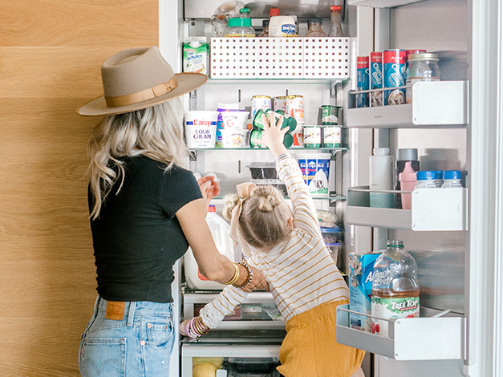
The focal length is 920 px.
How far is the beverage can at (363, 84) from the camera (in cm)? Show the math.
Opposite edges: (363, 56), (362, 107)
Real size ≈ 13.0 cm
Apparent size = √((363 − 362)² + (107 − 56)²) = 51 px
Depth = focal length × real size ÷ apparent size = 920 × 13.0 ÷ 51 = 234.5 cm
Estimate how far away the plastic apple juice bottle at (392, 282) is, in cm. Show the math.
Opposite edges: (388, 242), (387, 336)
Real size ≈ 22.1 cm
Apparent size = √((388 − 387)² + (336 − 242)²) = 94 px
Depth = focal length × real size ÷ apparent size = 920 × 22.1 ÷ 94 = 216.3 cm
